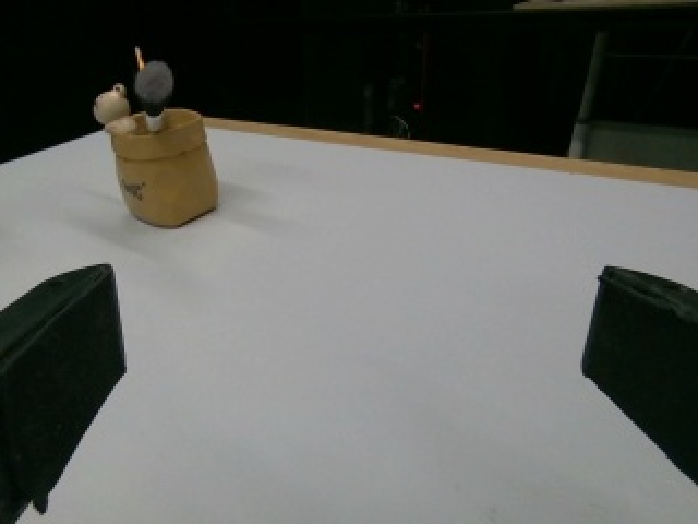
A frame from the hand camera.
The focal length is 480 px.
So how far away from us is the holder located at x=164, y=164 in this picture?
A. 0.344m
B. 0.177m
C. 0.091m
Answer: A
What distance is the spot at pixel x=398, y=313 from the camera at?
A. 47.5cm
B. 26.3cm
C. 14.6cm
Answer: B
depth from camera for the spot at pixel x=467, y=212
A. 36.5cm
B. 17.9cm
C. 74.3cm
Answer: A
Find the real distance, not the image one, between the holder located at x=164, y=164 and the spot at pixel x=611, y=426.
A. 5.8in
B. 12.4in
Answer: B
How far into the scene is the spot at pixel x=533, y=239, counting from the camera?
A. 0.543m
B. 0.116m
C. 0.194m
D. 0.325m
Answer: D
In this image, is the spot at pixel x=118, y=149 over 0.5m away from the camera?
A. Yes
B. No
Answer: B
